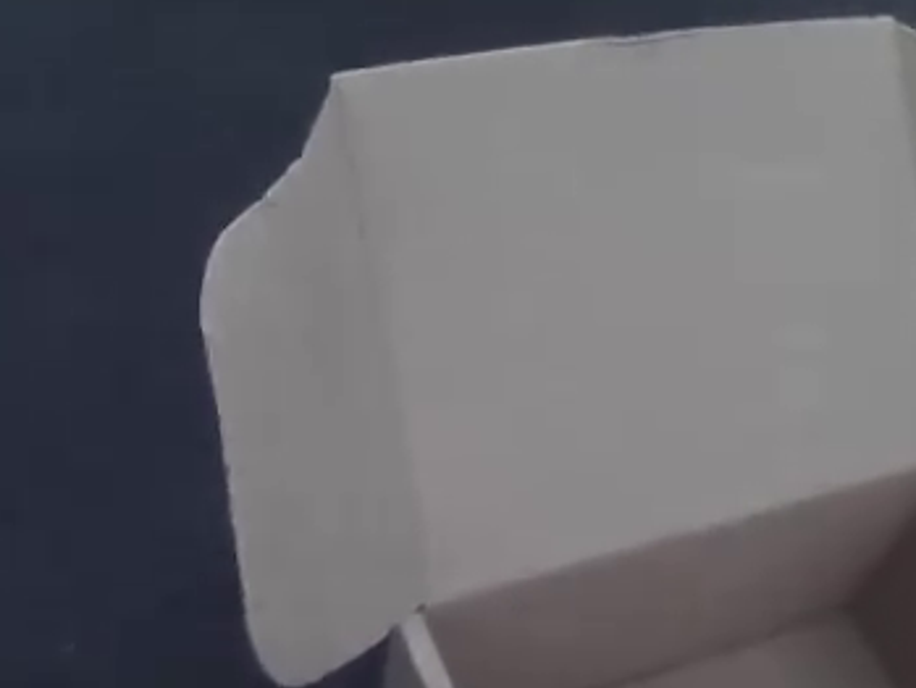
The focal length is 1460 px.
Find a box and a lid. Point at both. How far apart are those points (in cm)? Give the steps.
Box: pixel (618, 345), depth ≈ 34.6 cm
Lid: pixel (583, 300), depth ≈ 34.2 cm
Offset across the image ≈ 1.3 cm
Depth offset = 34.6 − 34.2 = 0.4 cm
Straight-line distance = √(offset across the image² + depth offset²) = √(1.3² + 0.4²) = 1.4 cm
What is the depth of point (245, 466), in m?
0.26
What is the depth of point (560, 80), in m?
0.33
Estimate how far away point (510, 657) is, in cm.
38.7
